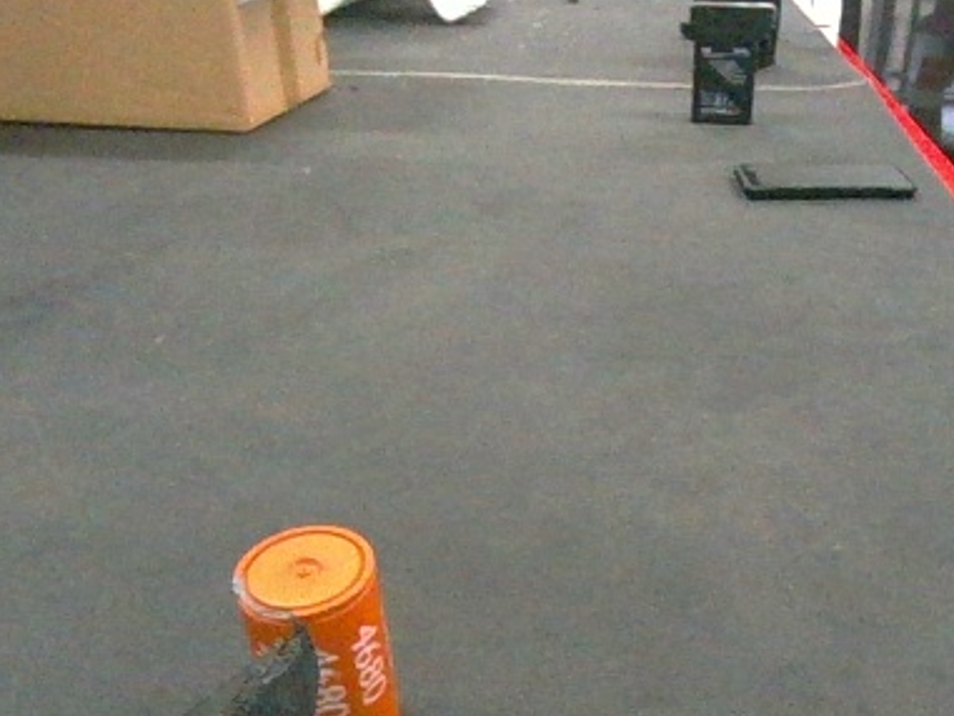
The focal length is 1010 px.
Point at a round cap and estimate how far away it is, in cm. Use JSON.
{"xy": [309, 569], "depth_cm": 33.4}
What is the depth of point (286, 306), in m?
0.733
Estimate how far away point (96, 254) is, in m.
0.817
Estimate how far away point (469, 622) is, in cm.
43.6
